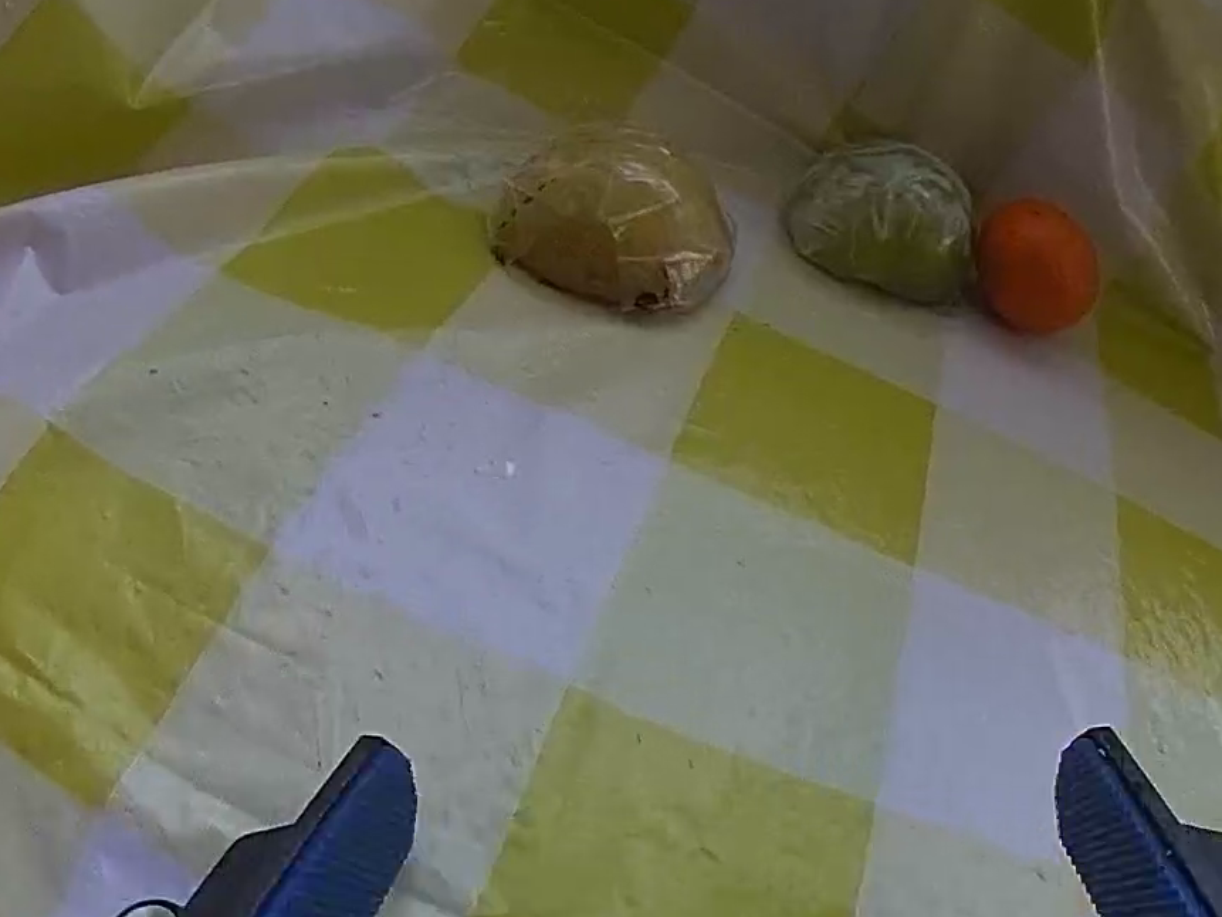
To tow the yellow-and-white checked plastic cloth seen at (808, 564) further from the centre of the photo, which side of it should the rope be tied to, right or left?
Right.
Of left or right, which half of the picture lacks the wrapped green fruit seen at (882, 219)?
Left.
If the image centre were the origin and the x-axis pointed right, would the wrapped green fruit seen at (882, 219)'s x value be positive or negative?
Positive.
